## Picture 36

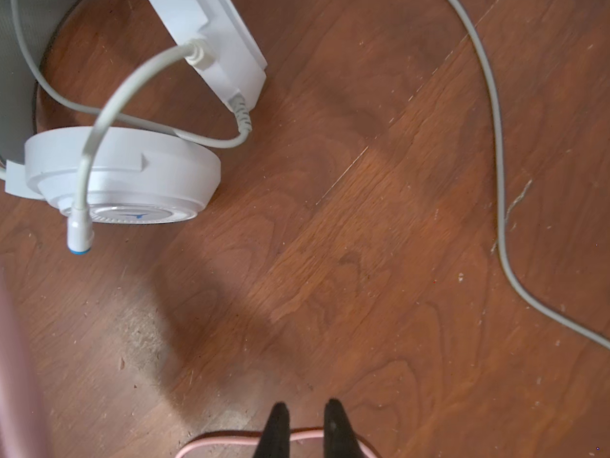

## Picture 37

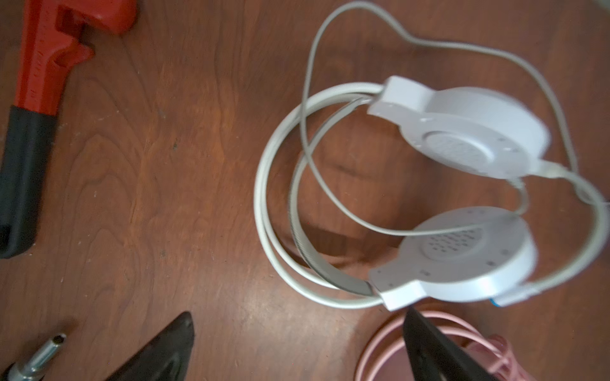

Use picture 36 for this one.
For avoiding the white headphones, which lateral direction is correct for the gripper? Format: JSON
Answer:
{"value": "right"}
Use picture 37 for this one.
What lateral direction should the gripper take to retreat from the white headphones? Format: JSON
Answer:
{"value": "left"}
